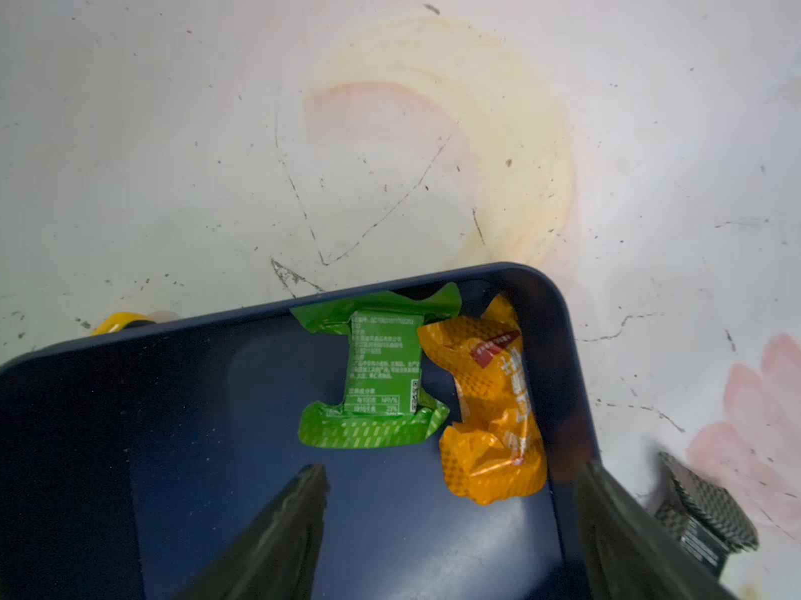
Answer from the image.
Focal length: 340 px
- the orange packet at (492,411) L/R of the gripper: right
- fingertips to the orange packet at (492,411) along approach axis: 5.0 centimeters
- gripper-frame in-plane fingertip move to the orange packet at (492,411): 1.8 centimeters right, then 2.5 centimeters down
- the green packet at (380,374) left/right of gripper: left
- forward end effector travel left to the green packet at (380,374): 5.3 centimeters
